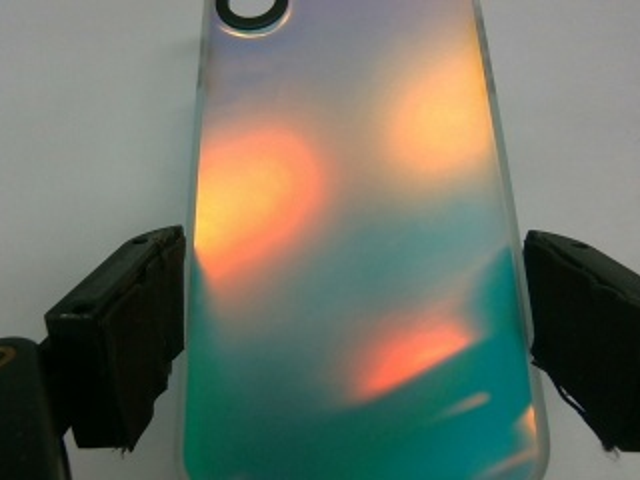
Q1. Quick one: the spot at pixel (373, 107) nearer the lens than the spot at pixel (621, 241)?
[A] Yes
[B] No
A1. A

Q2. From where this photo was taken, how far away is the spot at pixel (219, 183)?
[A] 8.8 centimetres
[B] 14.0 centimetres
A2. A

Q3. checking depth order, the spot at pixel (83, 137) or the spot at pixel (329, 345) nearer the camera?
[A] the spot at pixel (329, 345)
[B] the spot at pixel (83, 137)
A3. A

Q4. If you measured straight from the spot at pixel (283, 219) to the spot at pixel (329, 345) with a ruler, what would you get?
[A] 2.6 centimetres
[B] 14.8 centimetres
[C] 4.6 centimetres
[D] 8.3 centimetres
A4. A

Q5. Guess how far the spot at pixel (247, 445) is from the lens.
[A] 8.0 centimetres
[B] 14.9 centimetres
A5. A

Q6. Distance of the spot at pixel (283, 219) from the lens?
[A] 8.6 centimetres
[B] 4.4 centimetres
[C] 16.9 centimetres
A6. A

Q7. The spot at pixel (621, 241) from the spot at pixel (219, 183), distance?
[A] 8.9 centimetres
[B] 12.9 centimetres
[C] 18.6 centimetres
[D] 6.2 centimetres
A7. B

